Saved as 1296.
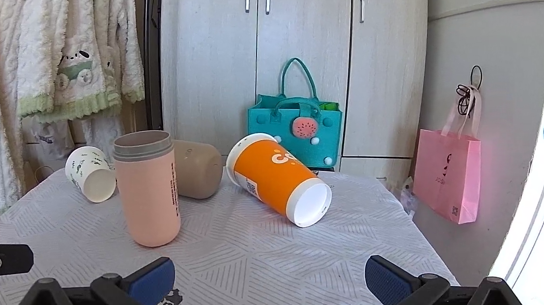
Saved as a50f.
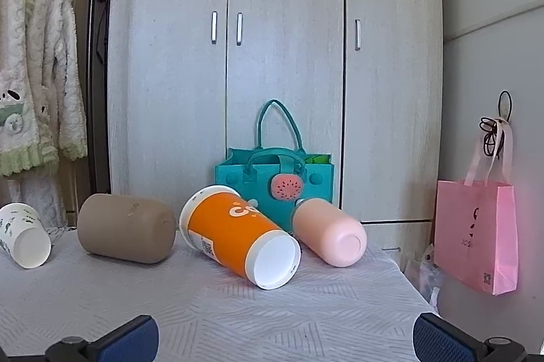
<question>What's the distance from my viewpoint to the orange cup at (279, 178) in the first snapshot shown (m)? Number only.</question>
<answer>0.349</answer>
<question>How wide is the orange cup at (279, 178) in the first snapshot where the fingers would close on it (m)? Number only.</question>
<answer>0.069</answer>
